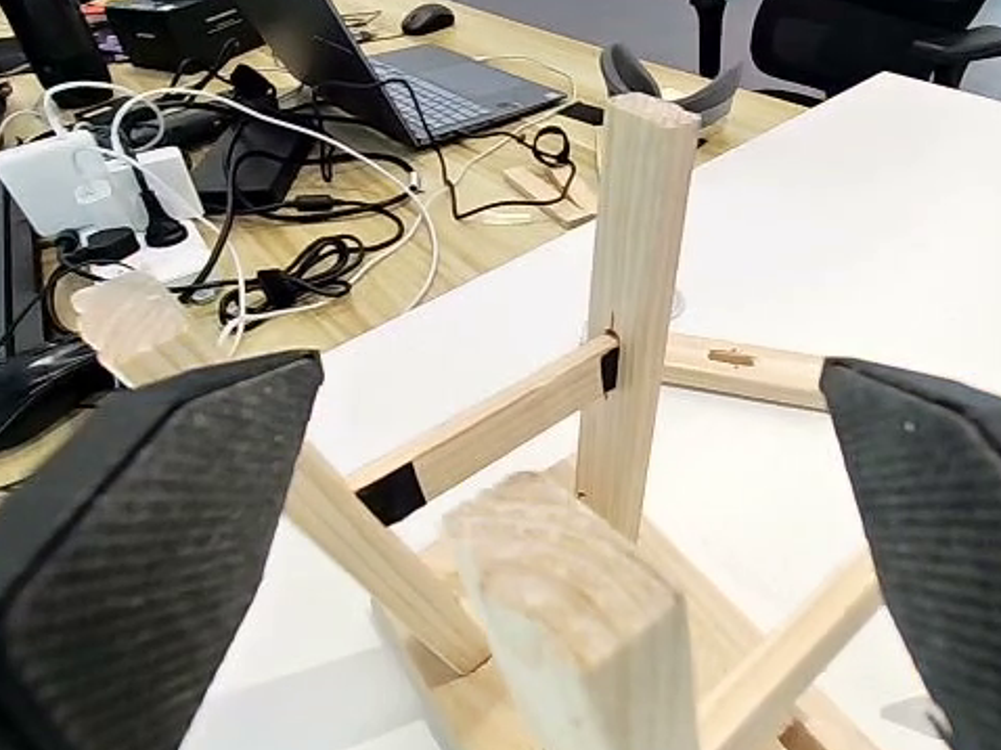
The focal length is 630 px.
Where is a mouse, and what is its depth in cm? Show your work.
Position in the image: (428, 21)
Endpoints: (400, 24), (453, 13)
Size in the image = sqrt((453 - 400)**2 + (24 - 13)**2) = 54 px
Actual size ~ 9.8 cm
Depth = focal length * actual size / size in the image = 630 * 9.8 / 54 = 114.3 cm
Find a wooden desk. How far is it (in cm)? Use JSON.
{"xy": [514, 34], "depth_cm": 108.7}
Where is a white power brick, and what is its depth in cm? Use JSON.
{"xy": [57, 172], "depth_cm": 54.1}
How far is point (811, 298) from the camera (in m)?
0.534
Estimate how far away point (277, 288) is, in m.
0.533
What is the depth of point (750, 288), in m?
0.544
